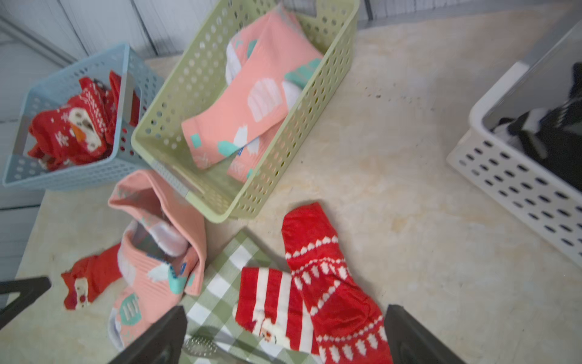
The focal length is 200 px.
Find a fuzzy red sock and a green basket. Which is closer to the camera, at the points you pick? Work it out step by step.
Fuzzy red sock: pixel (94, 272), depth ~ 36.3 cm
Green basket: pixel (195, 85), depth ~ 32.8 cm
Comparison: 32.8 < 36.3
Answer: green basket
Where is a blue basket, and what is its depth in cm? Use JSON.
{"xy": [59, 90], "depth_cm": 42.9}
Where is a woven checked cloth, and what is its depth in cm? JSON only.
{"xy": [209, 308], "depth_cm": 28.1}
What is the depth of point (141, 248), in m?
0.292
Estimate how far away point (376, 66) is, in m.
0.298
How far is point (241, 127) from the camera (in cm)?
30.6
